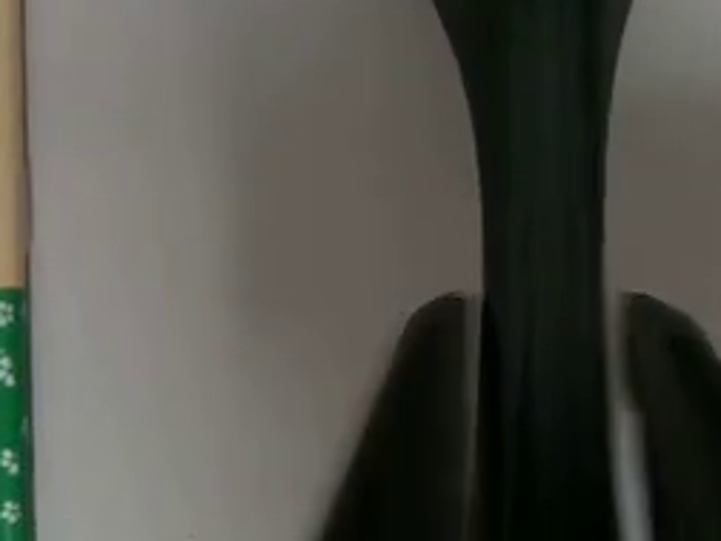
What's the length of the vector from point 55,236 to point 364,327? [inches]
2.6 inches
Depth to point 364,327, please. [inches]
7.3 inches
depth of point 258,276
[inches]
7.5 inches
